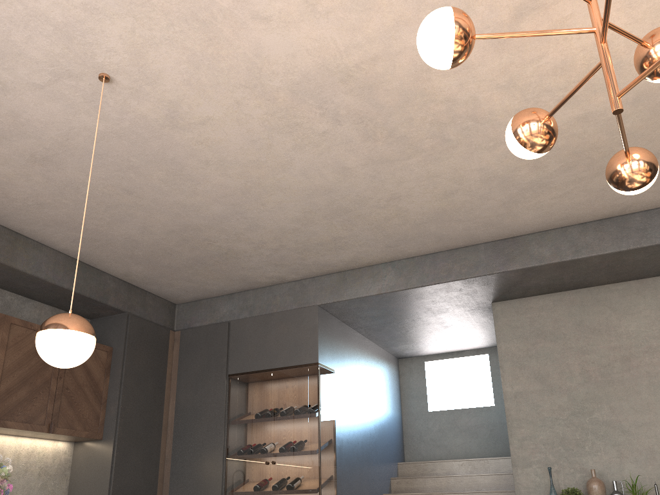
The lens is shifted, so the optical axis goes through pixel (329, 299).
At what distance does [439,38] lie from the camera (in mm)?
1807

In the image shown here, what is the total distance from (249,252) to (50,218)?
158 centimetres

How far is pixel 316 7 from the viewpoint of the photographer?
2575mm

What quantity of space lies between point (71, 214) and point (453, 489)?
15.2ft

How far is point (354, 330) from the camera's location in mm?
6227

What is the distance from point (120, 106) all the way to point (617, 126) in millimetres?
2916

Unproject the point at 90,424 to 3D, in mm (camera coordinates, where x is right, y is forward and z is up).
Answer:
(-2138, 5082, -1114)

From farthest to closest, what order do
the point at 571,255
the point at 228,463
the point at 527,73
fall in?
the point at 228,463 → the point at 571,255 → the point at 527,73

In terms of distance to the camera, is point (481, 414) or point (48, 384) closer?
point (48, 384)

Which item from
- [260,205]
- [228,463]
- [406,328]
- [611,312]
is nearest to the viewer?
[260,205]

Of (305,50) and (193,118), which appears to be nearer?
(305,50)

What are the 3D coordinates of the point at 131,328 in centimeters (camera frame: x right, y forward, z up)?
(-192, 552, -28)

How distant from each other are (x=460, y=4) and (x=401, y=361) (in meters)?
5.37

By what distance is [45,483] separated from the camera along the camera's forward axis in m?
4.96

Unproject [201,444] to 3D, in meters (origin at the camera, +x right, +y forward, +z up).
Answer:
(-1.24, 5.51, -1.40)

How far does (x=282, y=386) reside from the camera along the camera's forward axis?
5358mm

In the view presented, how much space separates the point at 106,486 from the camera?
16.4 feet

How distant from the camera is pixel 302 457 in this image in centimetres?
505

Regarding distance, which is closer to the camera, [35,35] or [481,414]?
[35,35]

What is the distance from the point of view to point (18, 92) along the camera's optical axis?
10.0ft

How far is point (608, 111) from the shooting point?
3.30 metres

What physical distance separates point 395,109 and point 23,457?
414 cm

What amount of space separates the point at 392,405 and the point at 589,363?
103 inches
